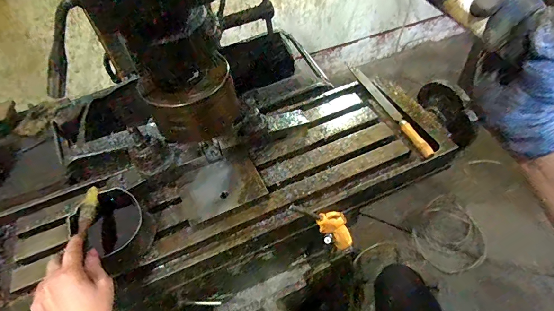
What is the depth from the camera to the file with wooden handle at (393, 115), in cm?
65.0
